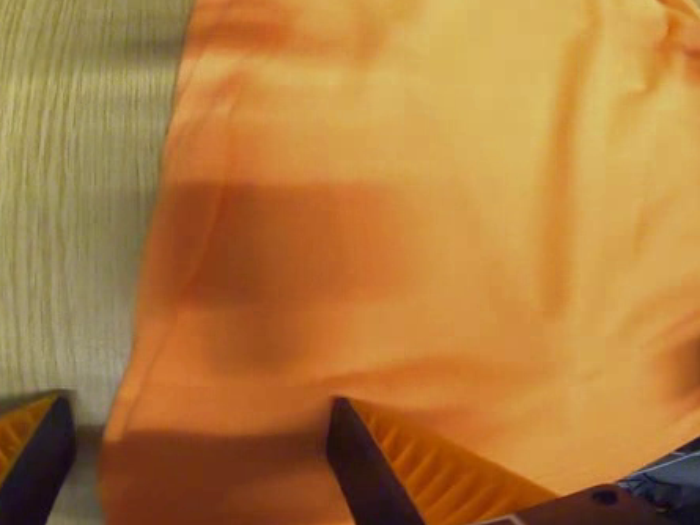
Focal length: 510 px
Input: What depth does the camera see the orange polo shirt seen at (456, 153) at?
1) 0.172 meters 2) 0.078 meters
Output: 1) 0.172 meters
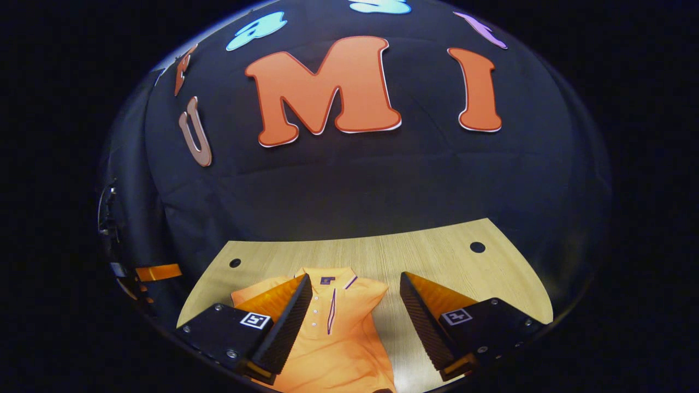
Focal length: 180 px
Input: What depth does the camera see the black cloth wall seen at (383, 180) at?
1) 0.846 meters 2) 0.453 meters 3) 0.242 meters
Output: 2) 0.453 meters
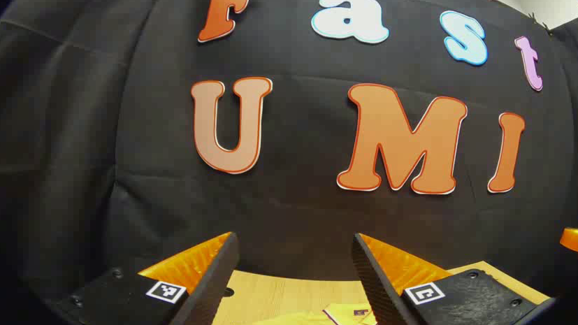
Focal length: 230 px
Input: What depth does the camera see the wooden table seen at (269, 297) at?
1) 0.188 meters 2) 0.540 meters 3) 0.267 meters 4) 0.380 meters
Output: 2) 0.540 meters
